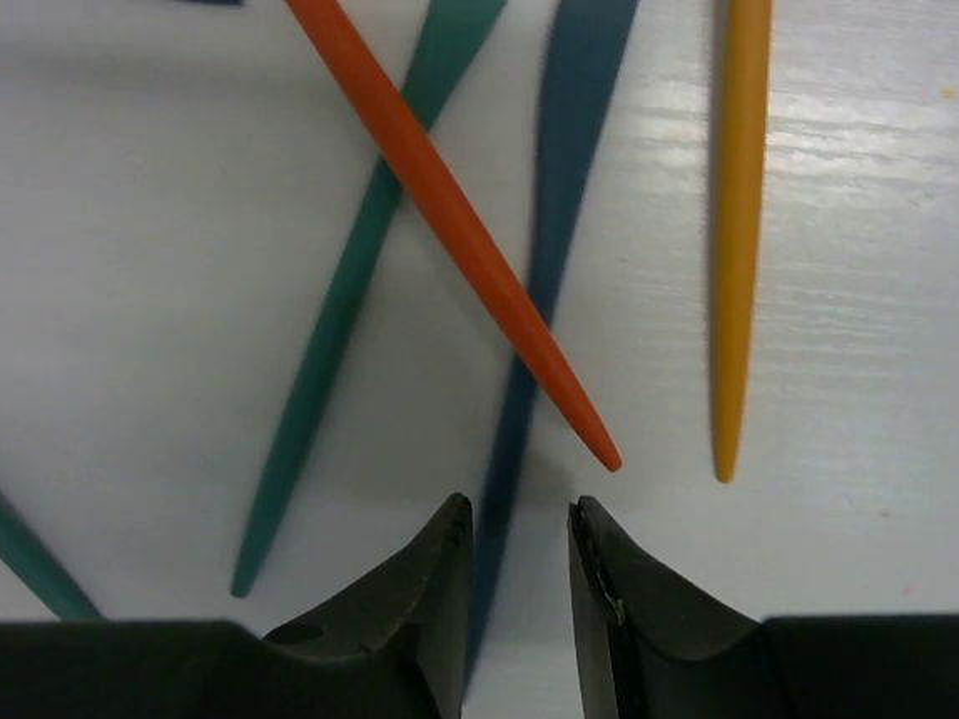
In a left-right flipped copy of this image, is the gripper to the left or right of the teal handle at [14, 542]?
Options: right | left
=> left
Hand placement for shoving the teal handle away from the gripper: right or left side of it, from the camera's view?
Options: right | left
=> right
